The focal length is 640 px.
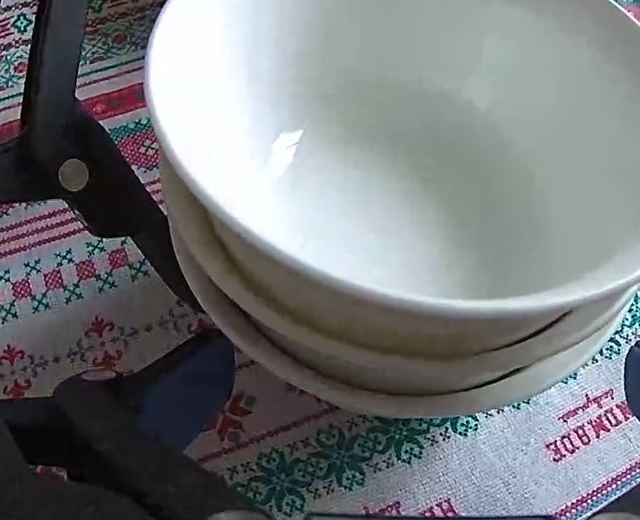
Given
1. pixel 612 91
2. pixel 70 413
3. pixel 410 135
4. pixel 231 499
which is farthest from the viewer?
pixel 410 135

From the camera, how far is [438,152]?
148 millimetres

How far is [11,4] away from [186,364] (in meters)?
0.23

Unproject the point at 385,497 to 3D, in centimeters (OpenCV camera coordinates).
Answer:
(1.6, 6.3, 16.2)

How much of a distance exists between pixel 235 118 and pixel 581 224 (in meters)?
0.07

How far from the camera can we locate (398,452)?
168 millimetres

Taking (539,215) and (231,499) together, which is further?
(539,215)

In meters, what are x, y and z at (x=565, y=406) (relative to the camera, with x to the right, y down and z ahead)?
(0.069, 0.043, 0.173)

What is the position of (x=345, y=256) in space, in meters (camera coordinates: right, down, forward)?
(0.005, -0.001, 0.136)

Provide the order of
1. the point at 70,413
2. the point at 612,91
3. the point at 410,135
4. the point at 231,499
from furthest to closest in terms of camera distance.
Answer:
the point at 410,135
the point at 612,91
the point at 70,413
the point at 231,499

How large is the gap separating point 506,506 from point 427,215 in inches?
3.24

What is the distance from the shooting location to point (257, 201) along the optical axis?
13.3 centimetres

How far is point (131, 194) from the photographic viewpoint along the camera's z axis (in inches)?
5.67

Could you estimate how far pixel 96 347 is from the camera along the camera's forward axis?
0.18 meters

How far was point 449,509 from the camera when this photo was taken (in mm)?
160

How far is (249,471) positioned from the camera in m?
0.17

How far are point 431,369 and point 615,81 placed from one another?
76 millimetres

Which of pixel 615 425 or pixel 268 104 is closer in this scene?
pixel 268 104

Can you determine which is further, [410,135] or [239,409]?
[239,409]

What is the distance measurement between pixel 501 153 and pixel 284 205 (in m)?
0.05

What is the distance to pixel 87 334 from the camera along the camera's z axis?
0.605 ft

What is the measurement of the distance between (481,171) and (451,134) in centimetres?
1.2

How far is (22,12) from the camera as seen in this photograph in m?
0.26
